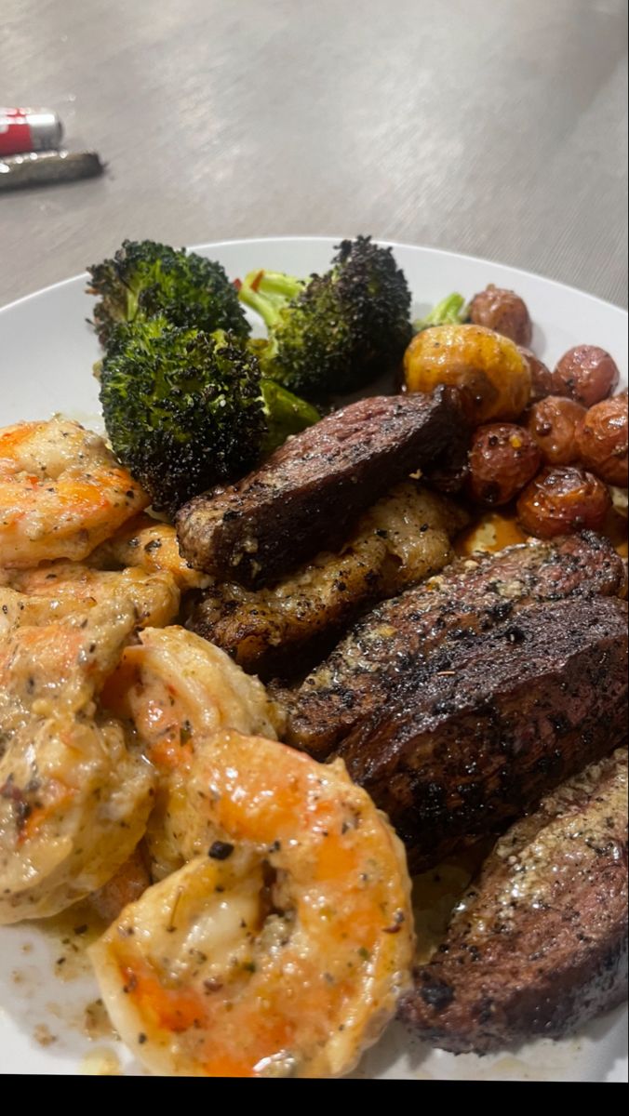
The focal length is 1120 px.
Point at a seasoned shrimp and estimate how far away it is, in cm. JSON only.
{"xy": [265, 923], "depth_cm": 21.1}
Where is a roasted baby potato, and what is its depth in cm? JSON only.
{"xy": [471, 368], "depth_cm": 33.2}
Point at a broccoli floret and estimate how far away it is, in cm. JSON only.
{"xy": [189, 408], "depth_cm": 29.0}
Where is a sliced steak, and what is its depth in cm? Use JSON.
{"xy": [320, 485], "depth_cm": 28.0}
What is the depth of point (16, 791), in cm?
21.5
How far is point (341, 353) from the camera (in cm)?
34.4
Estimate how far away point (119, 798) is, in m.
0.222
